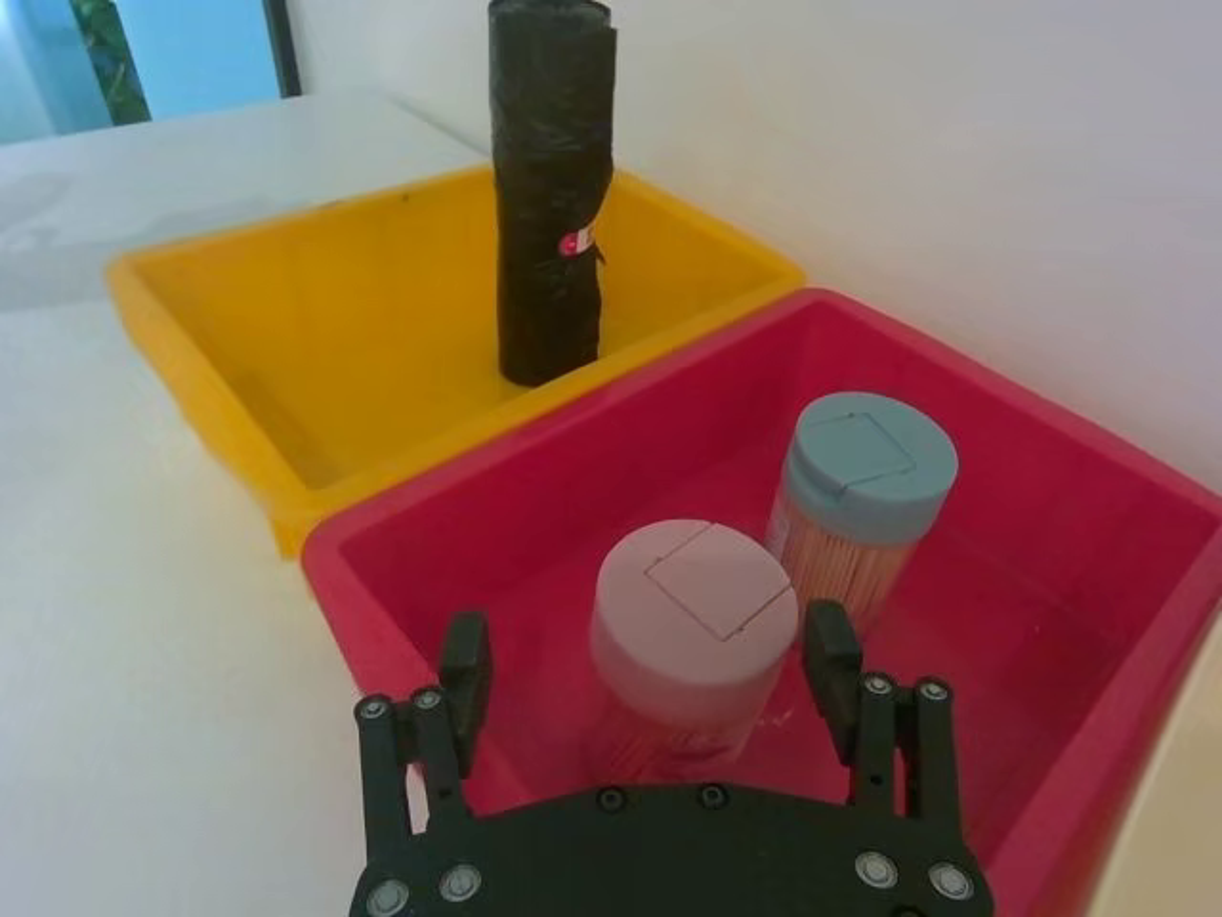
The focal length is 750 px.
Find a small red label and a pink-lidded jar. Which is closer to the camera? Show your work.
Small red label: at (575, 243), depth ≈ 30.2 cm
Pink-lidded jar: at (694, 621), depth ≈ 17.1 cm
Comparison: 17.1 < 30.2
Closer: pink-lidded jar
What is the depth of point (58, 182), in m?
0.450
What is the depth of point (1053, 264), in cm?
30.4
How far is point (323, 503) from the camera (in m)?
0.206
